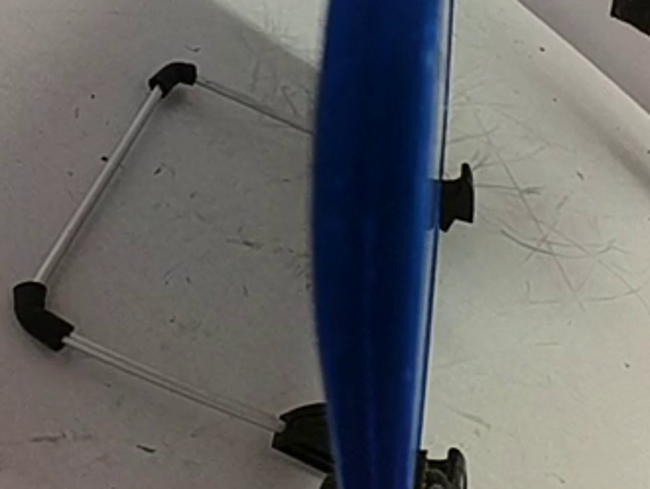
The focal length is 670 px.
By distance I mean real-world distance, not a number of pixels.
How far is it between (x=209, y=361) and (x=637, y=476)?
0.227m

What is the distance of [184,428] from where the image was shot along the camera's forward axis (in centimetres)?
22.4

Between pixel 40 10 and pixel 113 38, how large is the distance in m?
0.041

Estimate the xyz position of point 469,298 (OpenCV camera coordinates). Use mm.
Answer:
(72, 28, 331)

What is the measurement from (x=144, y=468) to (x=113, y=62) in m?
0.192

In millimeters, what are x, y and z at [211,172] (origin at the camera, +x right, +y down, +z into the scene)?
(-51, -32, 299)

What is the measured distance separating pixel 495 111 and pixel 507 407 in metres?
0.237

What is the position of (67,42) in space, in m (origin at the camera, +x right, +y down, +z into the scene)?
(-0.126, -0.094, 0.299)

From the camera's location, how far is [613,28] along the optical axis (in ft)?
2.024

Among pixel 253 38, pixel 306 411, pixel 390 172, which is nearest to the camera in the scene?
pixel 390 172

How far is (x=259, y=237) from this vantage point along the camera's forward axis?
0.949ft

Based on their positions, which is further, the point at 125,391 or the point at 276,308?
the point at 276,308

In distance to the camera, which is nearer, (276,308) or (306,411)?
(306,411)

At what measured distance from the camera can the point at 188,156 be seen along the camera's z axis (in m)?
0.296

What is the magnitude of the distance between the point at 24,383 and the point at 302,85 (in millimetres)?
228

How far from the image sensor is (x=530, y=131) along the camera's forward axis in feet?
1.535

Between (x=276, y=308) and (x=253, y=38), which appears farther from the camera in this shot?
(x=253, y=38)

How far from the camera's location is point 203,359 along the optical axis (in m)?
0.244

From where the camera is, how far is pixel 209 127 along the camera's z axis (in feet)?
1.029

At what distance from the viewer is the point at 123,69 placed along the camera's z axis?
1.006ft

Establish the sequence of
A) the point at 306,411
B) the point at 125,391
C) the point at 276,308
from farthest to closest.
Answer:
the point at 276,308 > the point at 306,411 > the point at 125,391

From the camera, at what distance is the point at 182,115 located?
0.309 metres

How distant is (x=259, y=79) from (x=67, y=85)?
0.108 meters
